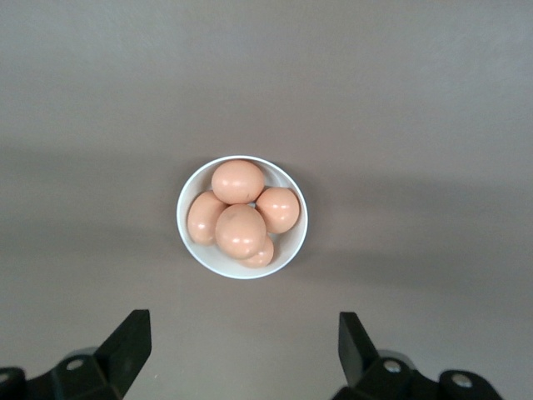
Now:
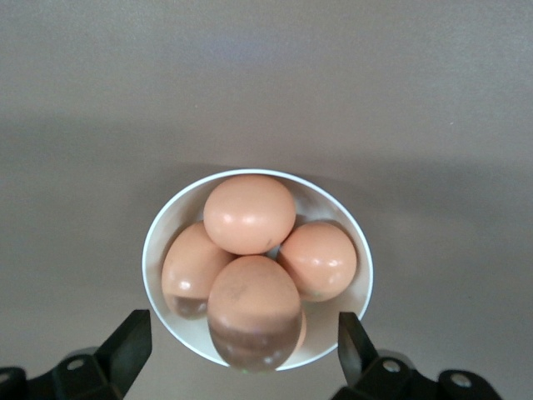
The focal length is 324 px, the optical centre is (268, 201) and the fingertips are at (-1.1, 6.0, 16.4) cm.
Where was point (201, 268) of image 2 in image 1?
[211, 215]
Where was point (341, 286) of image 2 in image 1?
[289, 221]
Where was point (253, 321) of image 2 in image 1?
[239, 230]
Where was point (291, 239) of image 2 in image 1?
[261, 196]
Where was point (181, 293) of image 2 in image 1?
[199, 231]
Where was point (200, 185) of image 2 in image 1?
[209, 166]
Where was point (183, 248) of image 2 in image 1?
[200, 204]
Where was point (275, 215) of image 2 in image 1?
[251, 181]
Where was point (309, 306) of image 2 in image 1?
[273, 237]
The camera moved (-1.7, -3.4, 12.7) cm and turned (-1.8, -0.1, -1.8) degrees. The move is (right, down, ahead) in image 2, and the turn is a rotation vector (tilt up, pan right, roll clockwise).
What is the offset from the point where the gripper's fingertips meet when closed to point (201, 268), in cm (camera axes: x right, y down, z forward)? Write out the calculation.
Same point in image 1: (211, 215)
Lens distortion: small
Without the rotation = (211, 215) rotated by (1.8, 0.1, 1.8) degrees = (211, 203)
Disparity in y = 203 − 268 = -65 px
Pixels from centre = 203 − 201 = 2 px
Depth = (focal length × move down − pixels from centre × move ahead) / disparity = (324 × (-3.4) − 2 × 12.7) / (-65) = (-1101.6 − 25.4) / (-65) = -1127 / (-65) = 17.3 cm
Right of the camera = (x − centre x) × depth / focal length = (201 − 268) × 17.3 / 324 = -3.6 cm
Down from the camera = (y − centre y) × depth / focal length = (268 − 201) × 17.3 / 324 = 3.6 cm
From the fingertips = (right, down, depth) − fingertips = (-3.6, 3.6, 17.3) − (-1.1, 6.0, 16.4) = (-2.5, -2.4, 0.9) cm
Between the fingers? no
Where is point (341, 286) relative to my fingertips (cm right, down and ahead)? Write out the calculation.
Same point in image 1: (289, 221)
Lens distortion: small
Without the rotation = (289, 221) rotated by (1.8, 0.1, 1.8) degrees = (289, 211)
Disparity in y = 211 − 286 = -75 px
Pixels from centre = 211 − 201 = 10 px
Depth = (focal length × move down − pixels from centre × move ahead) / disparity = (324 × (-3.4) − 10 × 12.7) / (-75) = (-1101.6 − 127) / (-75) = -1228.6 / (-75) = 16.4 cm
Right of the camera = (x − centre x) × depth / focal length = (341 − 268) × 16.4 / 324 = 3.7 cm
Down from the camera = (y − centre y) × depth / focal length = (286 − 201) × 16.4 / 324 = 4.3 cm
From the fingertips = (right, down, depth) − fingertips = (3.7, 4.3, 16.4) − (-1.1, 6.0, 16.4) = (4.8, -1.7, 0.0) cm
Between the fingers? maybe
